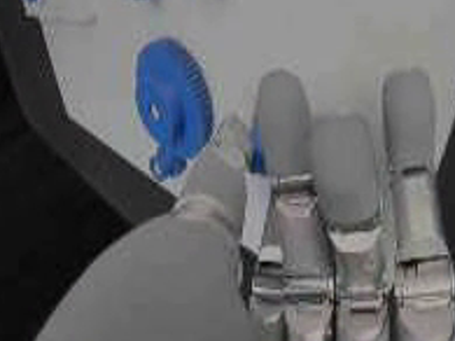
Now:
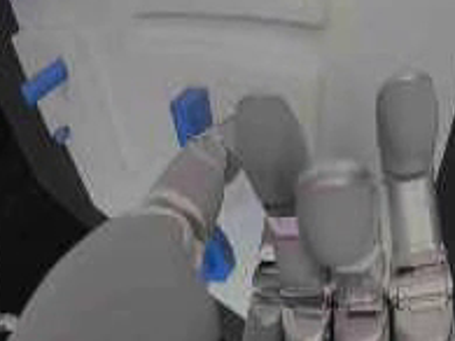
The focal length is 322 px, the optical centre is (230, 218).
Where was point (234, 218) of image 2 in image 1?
[205, 29]
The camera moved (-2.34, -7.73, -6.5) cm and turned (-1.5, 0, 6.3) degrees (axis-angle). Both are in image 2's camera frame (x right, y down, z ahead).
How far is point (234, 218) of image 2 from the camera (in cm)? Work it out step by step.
In image 1: (205, 29)
Lens distortion: too large to triangulate
Depth ≈ 21.2 cm
